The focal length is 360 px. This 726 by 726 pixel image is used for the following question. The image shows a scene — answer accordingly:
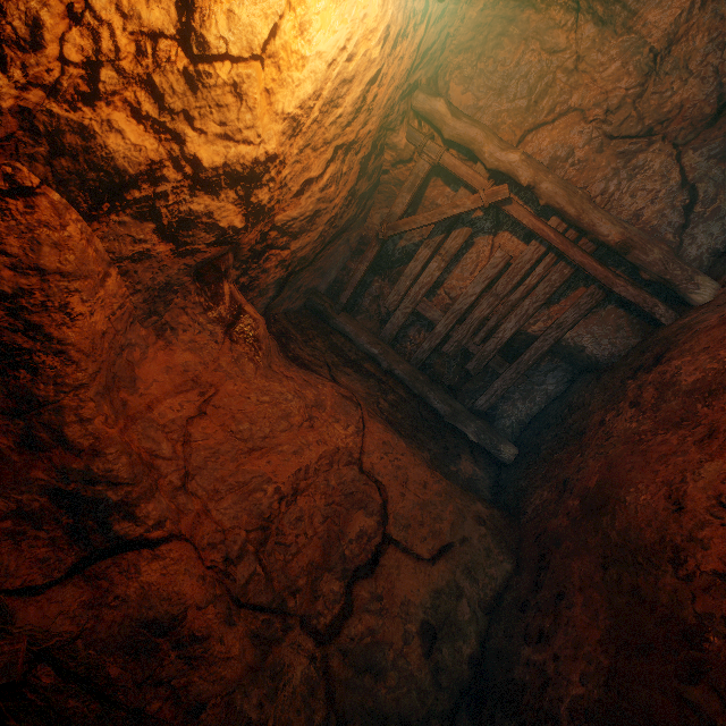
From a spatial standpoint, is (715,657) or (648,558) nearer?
(715,657)

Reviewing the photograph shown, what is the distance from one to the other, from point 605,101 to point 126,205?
225 inches

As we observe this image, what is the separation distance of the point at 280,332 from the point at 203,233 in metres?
2.55

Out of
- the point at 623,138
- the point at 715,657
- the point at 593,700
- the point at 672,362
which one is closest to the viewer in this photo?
the point at 715,657

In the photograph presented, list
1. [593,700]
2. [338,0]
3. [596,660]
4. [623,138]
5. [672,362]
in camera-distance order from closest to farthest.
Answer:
[593,700] → [596,660] → [338,0] → [672,362] → [623,138]

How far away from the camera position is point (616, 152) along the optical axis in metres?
4.97

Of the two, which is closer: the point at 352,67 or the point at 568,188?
the point at 352,67

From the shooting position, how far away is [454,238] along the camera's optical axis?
5.57 m

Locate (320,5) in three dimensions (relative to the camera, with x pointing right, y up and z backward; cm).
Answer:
(-32, 269, -273)

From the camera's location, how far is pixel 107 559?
94.0 inches

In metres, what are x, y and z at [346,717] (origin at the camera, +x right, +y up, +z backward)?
(-0.13, -2.83, -2.89)

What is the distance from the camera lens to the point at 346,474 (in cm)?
418

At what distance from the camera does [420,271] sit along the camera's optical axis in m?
5.96

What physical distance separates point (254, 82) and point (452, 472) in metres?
5.25

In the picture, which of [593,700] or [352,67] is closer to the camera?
[593,700]

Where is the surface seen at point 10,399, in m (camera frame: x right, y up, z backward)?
(-2.30, -0.24, -2.37)

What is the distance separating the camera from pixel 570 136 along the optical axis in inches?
197

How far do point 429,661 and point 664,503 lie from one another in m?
2.44

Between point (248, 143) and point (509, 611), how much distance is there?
4.89m

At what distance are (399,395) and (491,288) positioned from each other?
7.55 ft

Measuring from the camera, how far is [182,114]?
2480mm

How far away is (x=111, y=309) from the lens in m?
2.98

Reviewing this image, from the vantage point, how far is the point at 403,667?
3.21 meters
